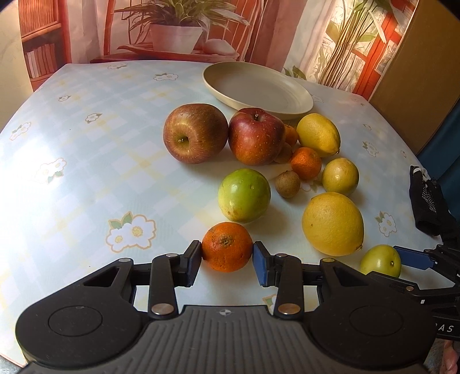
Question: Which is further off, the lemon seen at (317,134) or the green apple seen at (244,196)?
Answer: the lemon

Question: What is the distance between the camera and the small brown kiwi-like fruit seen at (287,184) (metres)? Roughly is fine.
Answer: about 0.21 metres

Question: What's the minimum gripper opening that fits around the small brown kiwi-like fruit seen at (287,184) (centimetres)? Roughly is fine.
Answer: about 3 centimetres

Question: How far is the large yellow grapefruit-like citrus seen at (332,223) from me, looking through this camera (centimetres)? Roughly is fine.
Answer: about 16 centimetres

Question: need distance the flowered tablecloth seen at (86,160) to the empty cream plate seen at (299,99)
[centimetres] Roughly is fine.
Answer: about 36 centimetres

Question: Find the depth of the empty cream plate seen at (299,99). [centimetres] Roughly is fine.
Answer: about 35 centimetres

